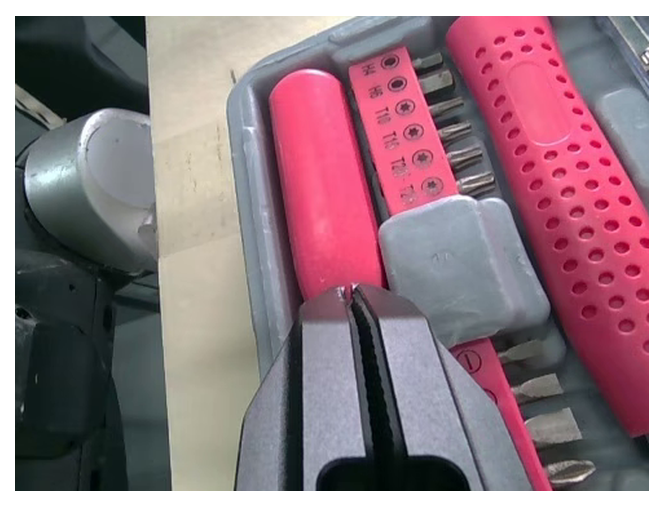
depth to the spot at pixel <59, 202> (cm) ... 25.1
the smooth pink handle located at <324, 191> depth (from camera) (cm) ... 11.7
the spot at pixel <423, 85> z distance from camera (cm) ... 12.8
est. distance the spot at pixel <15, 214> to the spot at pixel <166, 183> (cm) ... 13.8
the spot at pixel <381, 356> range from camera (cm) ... 7.0
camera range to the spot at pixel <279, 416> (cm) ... 6.4
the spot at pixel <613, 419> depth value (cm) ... 9.6
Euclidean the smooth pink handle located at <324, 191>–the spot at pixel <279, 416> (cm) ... 6.4
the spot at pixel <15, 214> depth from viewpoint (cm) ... 25.1
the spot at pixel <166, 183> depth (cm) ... 16.4
